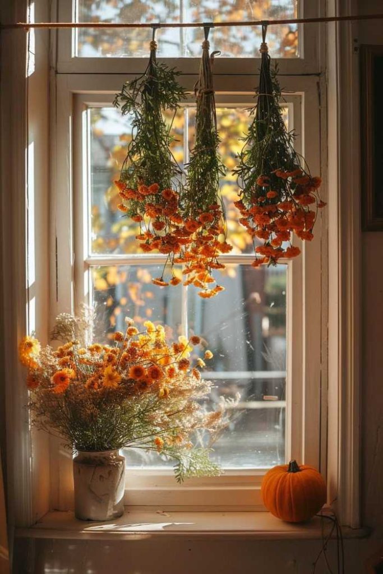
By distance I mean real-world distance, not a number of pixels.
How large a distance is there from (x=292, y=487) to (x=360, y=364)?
45 centimetres

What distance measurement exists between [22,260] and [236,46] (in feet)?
3.46

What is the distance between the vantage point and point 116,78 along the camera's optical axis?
6.21ft

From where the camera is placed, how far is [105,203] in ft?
6.46

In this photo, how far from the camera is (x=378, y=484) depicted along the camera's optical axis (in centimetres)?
178

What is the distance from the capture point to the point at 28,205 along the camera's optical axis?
177 centimetres

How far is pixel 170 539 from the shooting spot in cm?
177

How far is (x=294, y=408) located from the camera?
193 centimetres

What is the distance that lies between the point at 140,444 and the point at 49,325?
52 cm

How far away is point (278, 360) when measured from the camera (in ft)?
6.42

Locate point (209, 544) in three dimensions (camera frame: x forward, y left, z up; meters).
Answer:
(1.79, -0.06, -0.85)

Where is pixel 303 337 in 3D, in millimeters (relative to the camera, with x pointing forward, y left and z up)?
(1927, -395, -178)

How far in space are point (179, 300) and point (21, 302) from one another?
1.79 ft

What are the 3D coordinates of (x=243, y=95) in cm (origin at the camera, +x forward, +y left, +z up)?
(191, -18, 67)

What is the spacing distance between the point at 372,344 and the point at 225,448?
0.64 meters

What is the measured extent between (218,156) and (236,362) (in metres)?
0.73

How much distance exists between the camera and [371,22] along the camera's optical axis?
1.79 metres

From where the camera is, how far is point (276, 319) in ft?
6.43
